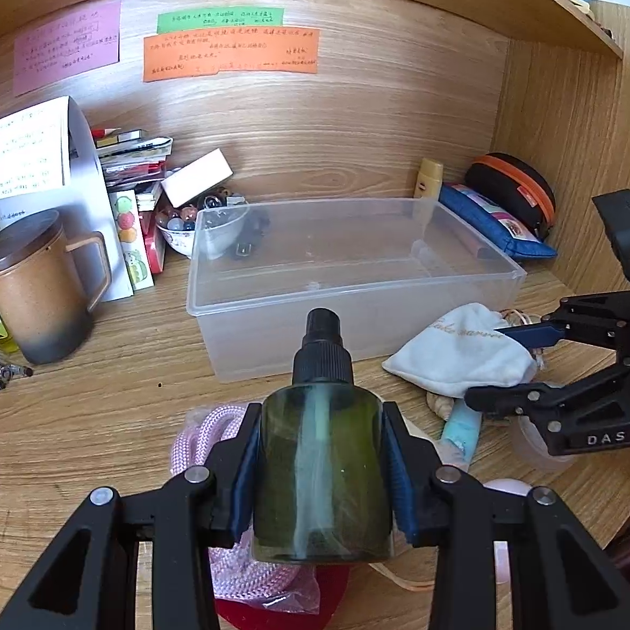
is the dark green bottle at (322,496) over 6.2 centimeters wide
no
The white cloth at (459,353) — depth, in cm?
20.9 centimeters
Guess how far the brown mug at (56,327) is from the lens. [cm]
20.9 centimeters
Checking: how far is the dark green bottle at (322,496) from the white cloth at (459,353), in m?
0.162 meters
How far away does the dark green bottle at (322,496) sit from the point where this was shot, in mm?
77 millimeters
